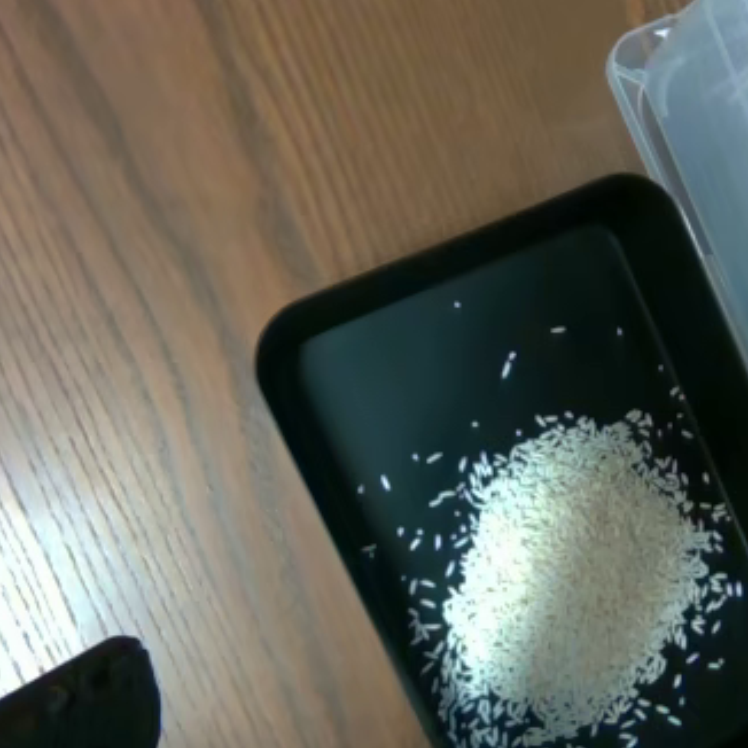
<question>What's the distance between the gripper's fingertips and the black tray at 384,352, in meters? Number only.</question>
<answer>0.228</answer>
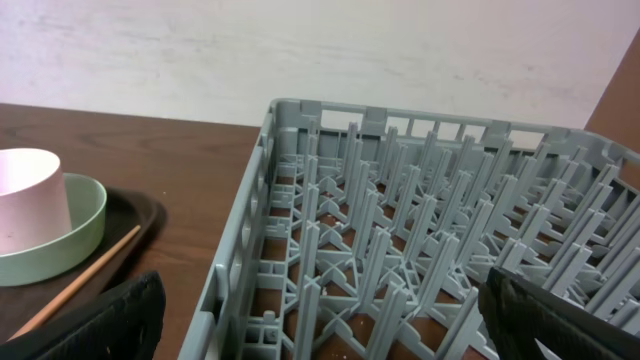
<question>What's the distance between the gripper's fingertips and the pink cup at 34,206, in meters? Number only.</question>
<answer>0.265</answer>
